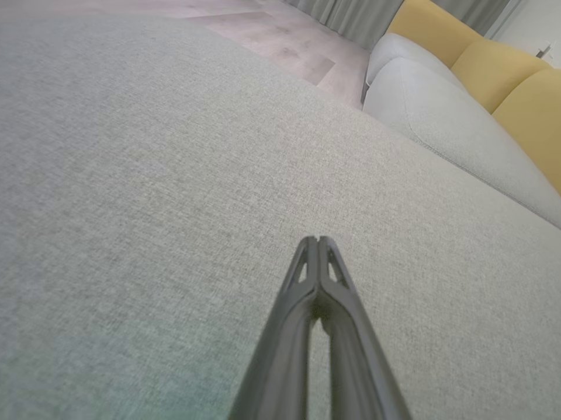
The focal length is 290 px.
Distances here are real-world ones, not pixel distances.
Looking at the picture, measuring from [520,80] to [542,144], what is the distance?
1.982ft

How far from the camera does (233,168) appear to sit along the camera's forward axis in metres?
0.193

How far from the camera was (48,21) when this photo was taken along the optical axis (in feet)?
0.865

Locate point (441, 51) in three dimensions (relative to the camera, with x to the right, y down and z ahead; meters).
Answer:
(1.329, -1.323, 2.254)

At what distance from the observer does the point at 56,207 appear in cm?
14.0

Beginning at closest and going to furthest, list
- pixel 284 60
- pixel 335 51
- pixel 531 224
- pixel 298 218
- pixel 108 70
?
1. pixel 298 218
2. pixel 108 70
3. pixel 531 224
4. pixel 284 60
5. pixel 335 51

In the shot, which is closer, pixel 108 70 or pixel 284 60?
pixel 108 70

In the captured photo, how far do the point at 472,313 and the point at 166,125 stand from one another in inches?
9.50

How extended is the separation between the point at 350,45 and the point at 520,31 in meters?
1.504

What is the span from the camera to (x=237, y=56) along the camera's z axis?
35.2 centimetres

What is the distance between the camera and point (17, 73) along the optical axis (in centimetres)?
19.4

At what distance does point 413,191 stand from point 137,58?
0.268 m

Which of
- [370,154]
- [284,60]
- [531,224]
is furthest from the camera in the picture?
[284,60]

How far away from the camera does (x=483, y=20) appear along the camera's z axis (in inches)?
106.58

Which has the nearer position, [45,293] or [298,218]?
[45,293]

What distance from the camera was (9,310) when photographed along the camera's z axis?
0.366 feet

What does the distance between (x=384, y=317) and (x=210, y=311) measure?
0.307ft

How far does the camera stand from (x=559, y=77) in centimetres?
106.3

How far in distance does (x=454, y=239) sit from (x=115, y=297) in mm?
237

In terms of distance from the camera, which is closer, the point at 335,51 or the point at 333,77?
the point at 333,77

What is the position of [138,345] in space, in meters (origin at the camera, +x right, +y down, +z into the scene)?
(-0.056, 0.053, 0.116)

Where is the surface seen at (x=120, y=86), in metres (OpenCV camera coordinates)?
(-0.113, -0.088, 0.217)

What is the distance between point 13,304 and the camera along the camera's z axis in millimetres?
113
